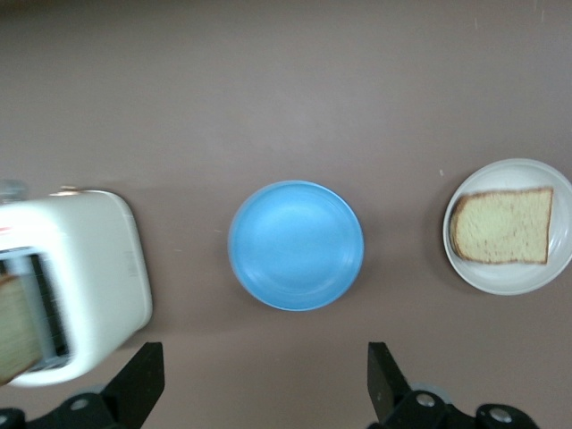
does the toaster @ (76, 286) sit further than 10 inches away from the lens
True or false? true
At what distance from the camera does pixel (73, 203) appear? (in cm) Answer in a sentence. From the viewpoint of this photo, pixel (73, 203) is 43.7 centimetres away.
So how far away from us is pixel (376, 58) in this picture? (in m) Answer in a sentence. The range from the camera to pixel (376, 58) is 0.498 metres.
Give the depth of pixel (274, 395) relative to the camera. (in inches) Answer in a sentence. Along the camera's viewing axis, pixel (274, 395) is 22.9 inches out.
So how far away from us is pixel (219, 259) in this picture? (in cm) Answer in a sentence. The z-distance from the camera to pixel (219, 259) is 55.2 centimetres.
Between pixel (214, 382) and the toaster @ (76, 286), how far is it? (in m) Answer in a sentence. The real-world distance between the toaster @ (76, 286) and pixel (214, 382) is approximately 0.294 metres.
